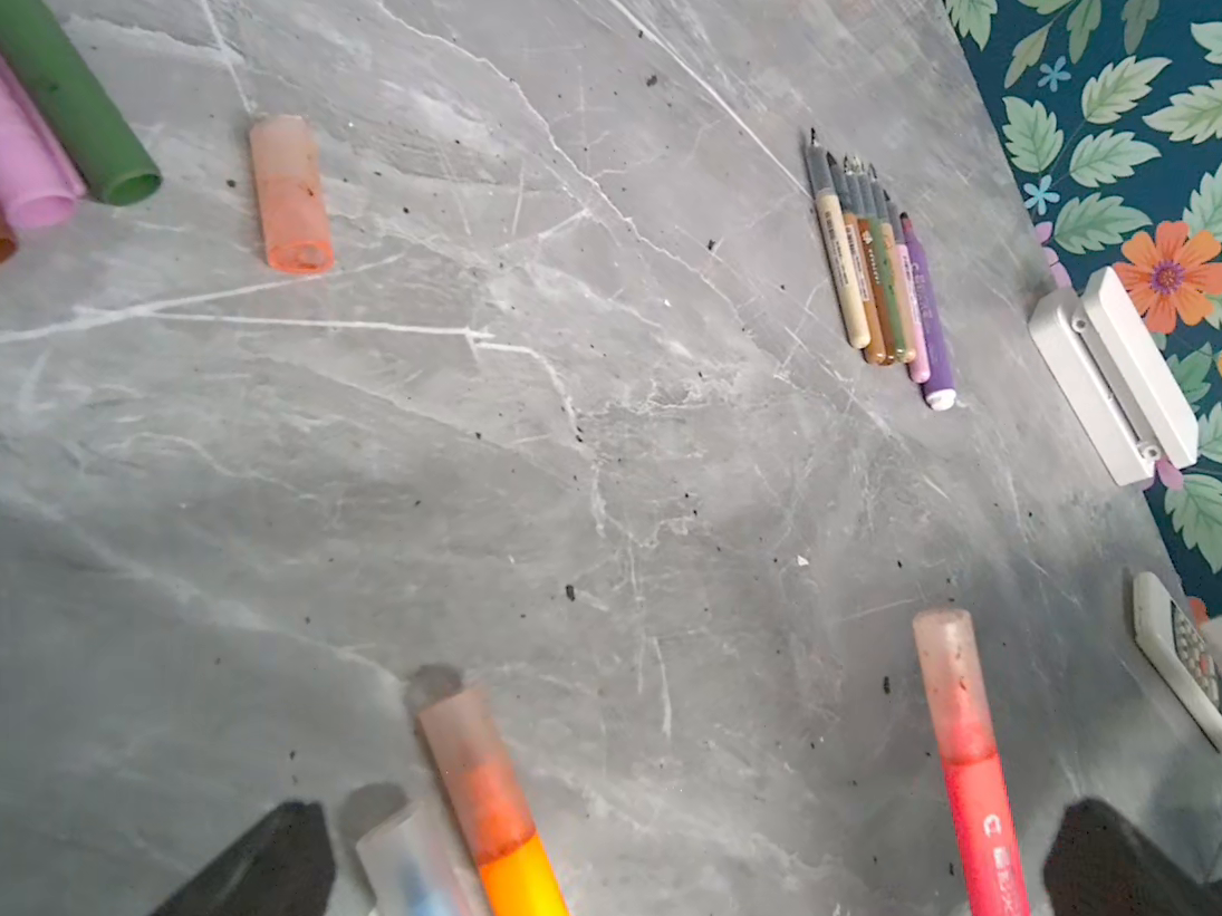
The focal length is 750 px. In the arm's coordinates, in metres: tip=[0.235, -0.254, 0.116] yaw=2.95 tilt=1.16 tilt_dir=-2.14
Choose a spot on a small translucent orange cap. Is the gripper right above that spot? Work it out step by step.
Small translucent orange cap: at (945, 636)
Spot straight below the gripper: (381, 882)
Error right in the picture: about 0.111 m
Error up in the picture: about 0.052 m
Picture right, in the arm's axes = (cos(yaw), sin(yaw)) = (cos(2.95), sin(2.95)) = (-0.982, 0.190)
Picture up, in the arm's axes = (-sin(yaw), cos(yaw)) = (-0.190, -0.982)
Move = error right * picture right + error up * picture up = 0.111 * (-0.982, 0.190) + 0.052 * (-0.190, -0.982) = (-0.119, -0.030) m
Target = tip + move = (0.235, -0.254) + (-0.119, -0.030) = (0.116, -0.284) m
Length of the move = sqrt((-0.119)^2 + (-0.030)^2) = 0.123 m
Lined up (within 0.02 m)? 0.123 >= 0.02, so no
